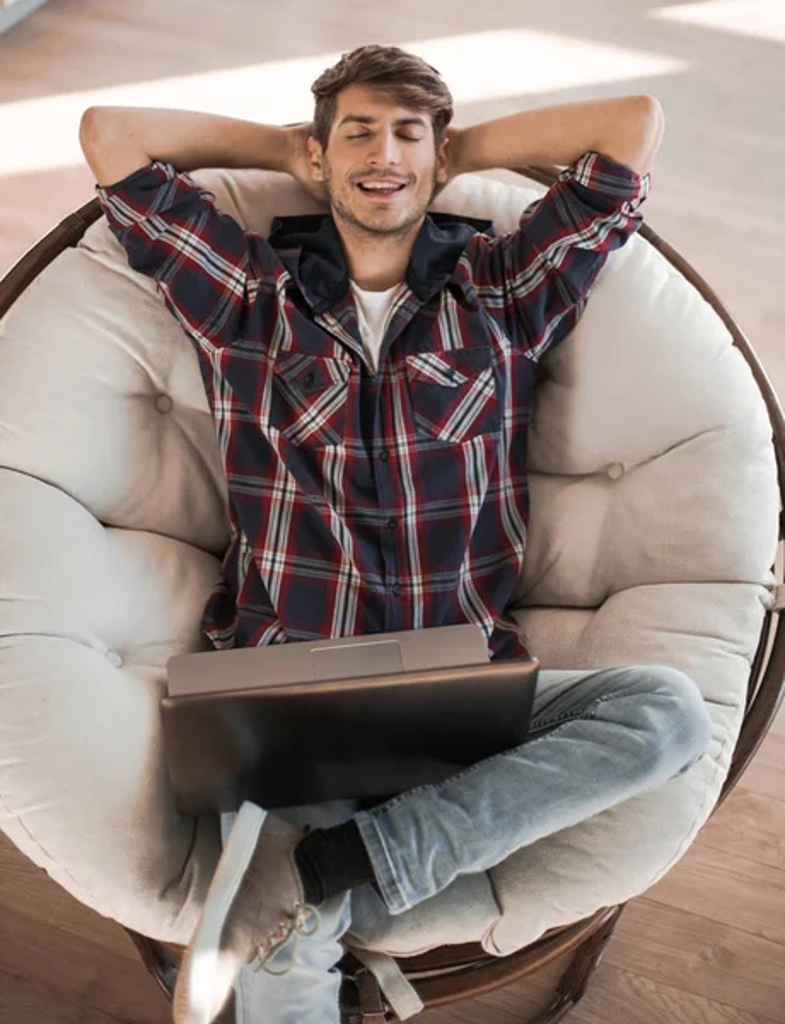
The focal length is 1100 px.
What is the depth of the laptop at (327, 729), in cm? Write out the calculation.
Edge pixels: (163, 739), (534, 701)
True size ≈ 34.4 cm
Size in pixels = sqrt((534 - 163)^2 + (739 - 701)^2) = 373 px
Depth = focal length * true size / size in pixels = 1100 * 34.4 / 373 = 101.4 cm
